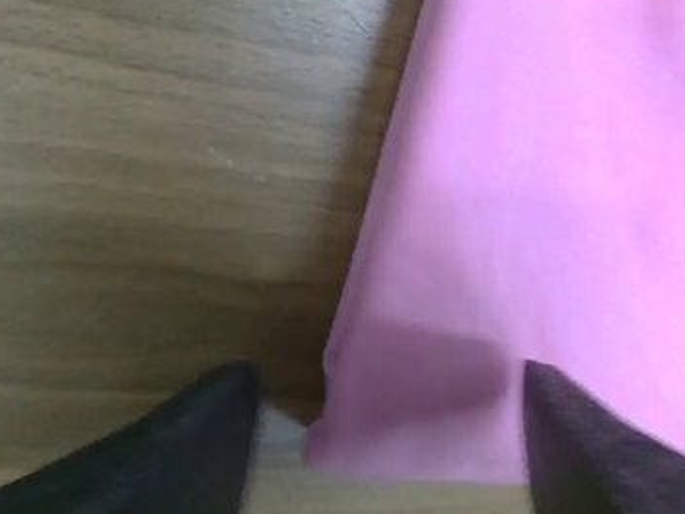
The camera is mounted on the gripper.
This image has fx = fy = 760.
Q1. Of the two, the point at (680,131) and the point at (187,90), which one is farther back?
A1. point at (680,131)

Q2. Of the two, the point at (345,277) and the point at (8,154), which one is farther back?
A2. point at (345,277)

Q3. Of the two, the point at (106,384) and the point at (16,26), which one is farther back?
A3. point at (106,384)

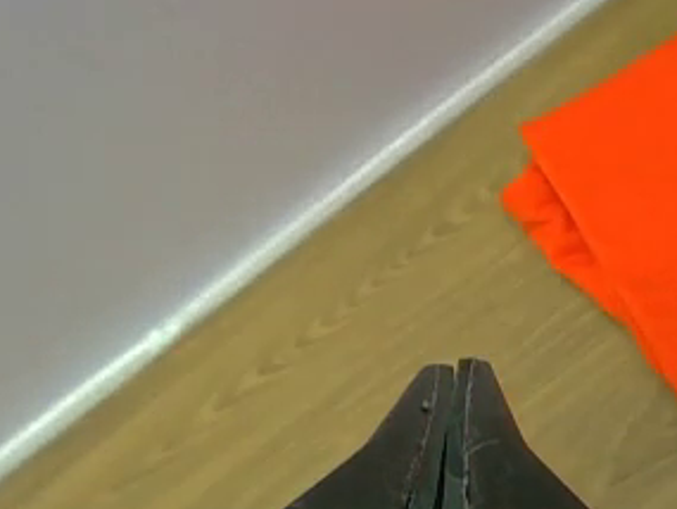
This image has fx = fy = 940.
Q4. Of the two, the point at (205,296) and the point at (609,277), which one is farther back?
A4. point at (205,296)

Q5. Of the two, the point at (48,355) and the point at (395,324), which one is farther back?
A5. point at (48,355)

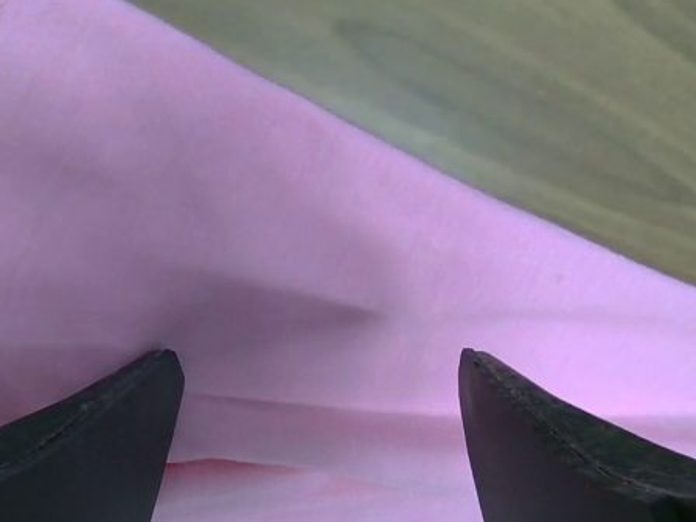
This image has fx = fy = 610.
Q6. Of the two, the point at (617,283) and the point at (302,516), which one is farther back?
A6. point at (617,283)

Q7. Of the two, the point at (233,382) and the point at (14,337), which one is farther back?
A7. point at (233,382)

